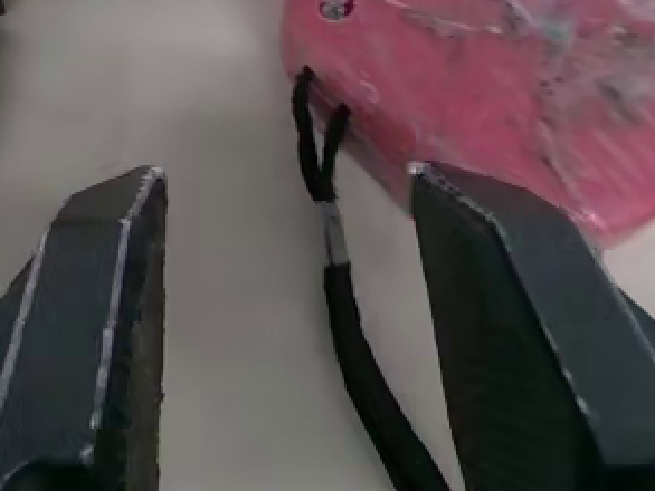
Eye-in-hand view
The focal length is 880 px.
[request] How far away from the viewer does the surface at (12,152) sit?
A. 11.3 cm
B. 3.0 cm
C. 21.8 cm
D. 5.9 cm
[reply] A
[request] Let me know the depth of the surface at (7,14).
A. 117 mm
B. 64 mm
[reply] A
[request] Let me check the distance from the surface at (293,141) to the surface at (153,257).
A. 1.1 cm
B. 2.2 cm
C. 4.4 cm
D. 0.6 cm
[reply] C
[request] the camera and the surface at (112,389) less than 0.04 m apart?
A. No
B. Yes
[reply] A
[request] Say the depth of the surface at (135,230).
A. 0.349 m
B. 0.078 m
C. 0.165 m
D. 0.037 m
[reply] B
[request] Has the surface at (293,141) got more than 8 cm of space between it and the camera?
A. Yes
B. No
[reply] A
